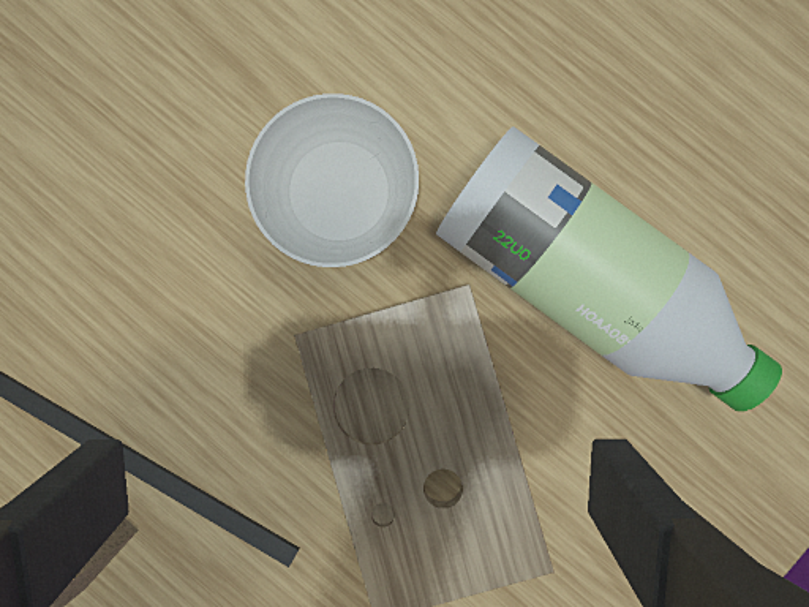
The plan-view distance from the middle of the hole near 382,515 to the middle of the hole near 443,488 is 0.034 meters.
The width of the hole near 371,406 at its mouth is 0.040 meters.
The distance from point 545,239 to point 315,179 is 0.131 meters.
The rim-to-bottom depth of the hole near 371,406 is 0.005 meters.
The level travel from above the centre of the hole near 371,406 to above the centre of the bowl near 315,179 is 0.115 meters.
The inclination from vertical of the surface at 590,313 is 43°.
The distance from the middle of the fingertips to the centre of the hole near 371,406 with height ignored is 0.015 meters.
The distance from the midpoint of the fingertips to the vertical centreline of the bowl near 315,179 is 0.108 meters.
